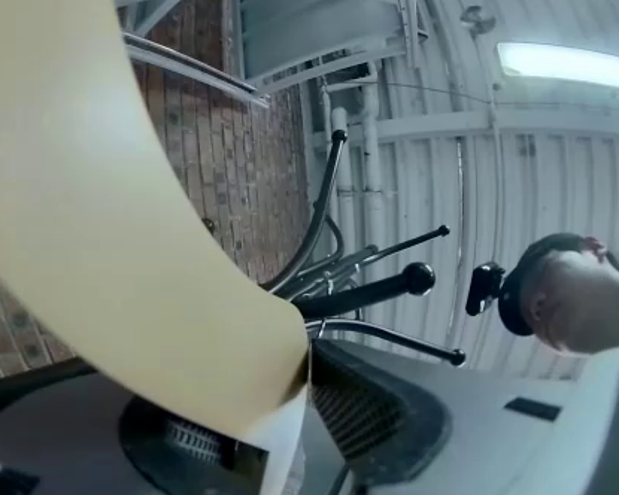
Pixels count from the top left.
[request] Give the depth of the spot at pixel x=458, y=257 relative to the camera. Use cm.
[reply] The camera is 145.4 cm from the spot at pixel x=458, y=257.
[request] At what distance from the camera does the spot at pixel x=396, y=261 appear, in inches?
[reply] Depth: 64.3 in.
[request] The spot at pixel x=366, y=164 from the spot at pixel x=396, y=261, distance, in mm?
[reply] roughly 780 mm
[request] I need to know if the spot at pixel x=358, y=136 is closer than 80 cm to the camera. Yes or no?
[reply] No.
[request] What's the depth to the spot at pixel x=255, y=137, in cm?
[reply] It's 90.8 cm away.
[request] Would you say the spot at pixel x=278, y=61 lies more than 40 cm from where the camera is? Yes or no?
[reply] Yes.
